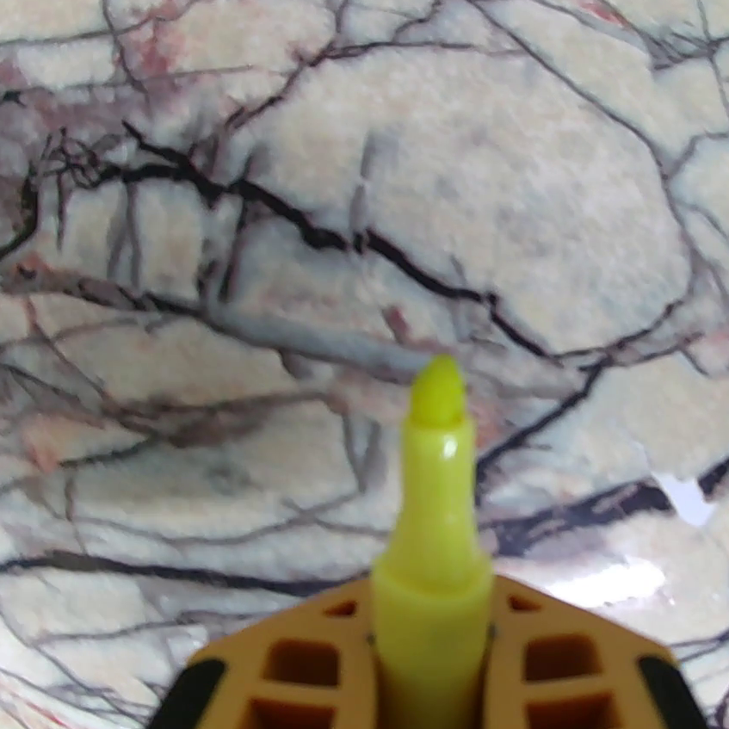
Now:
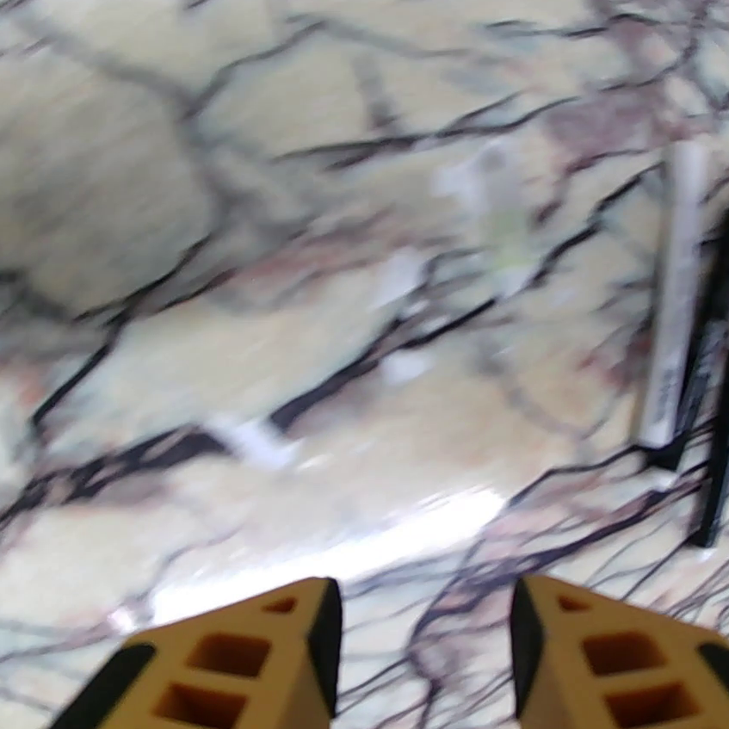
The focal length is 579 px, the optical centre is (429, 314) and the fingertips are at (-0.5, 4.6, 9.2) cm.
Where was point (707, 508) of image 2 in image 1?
out of view
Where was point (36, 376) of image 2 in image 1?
[496, 413]
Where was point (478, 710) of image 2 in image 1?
out of view
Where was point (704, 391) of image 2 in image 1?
out of view
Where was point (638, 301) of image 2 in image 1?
out of view
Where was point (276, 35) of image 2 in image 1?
out of view
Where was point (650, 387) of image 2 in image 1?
out of view
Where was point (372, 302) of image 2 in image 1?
out of view
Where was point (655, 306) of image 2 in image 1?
out of view
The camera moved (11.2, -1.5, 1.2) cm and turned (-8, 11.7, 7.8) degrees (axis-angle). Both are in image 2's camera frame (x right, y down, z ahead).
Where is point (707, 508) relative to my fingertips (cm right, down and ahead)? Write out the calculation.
Same point in image 1: out of view, so can't triangulate
Estimated depth ≈ 25.8 cm
Right of the camera ≈ 14.4 cm
Down from the camera ≈ 10.0 cm
Offset = (right, down, depth) - fingertips = (14.4, 10.0, 25.8) - (-0.5, 4.6, 9.2) = (14.9, 5.4, 16.6) cm
Would the fingertips close on that exact spot? no
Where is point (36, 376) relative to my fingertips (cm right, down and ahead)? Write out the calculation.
Same point in image 1: (496, 413)
Lens distortion: too large to triangulate
Estimated depth ≈ 14.8 cm
Right of the camera ≈ -12.4 cm
Down from the camera ≈ 1.9 cm
Offset = (right, down, depth) - fingertips = (-12.4, 1.9, 14.8) - (-0.5, 4.6, 9.2) = (-11.9, -2.7, 5.6) cm
Would the fingertips close on that exact spot? no
